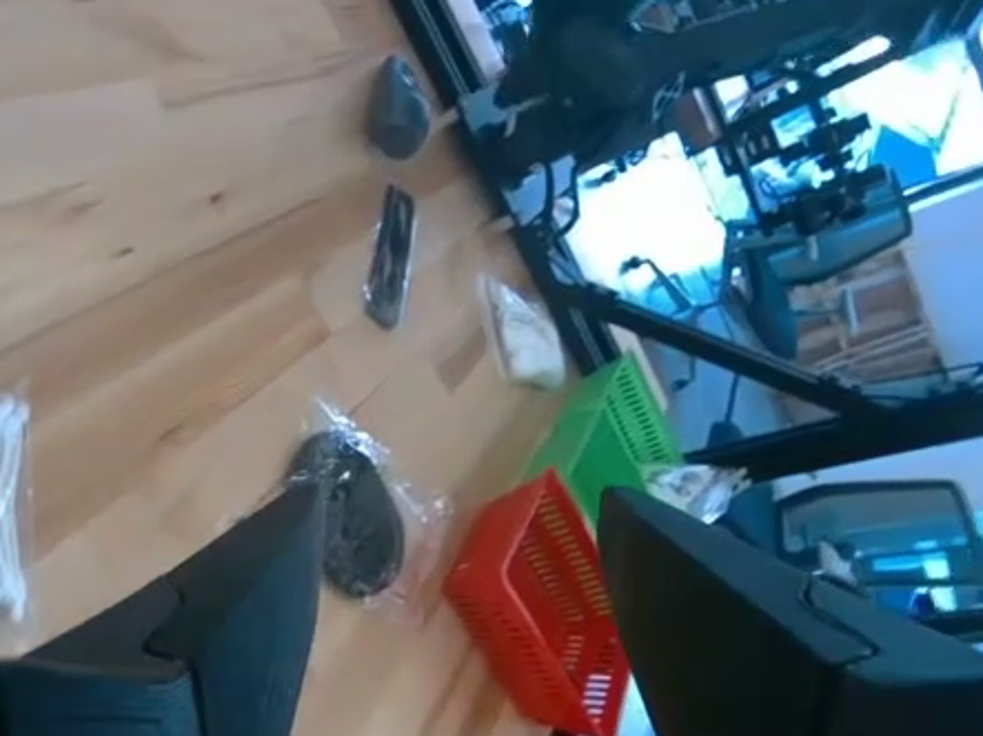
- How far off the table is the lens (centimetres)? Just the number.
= 29.4
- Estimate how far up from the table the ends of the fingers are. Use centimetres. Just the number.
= 23.1
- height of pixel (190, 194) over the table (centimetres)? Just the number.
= 0.0
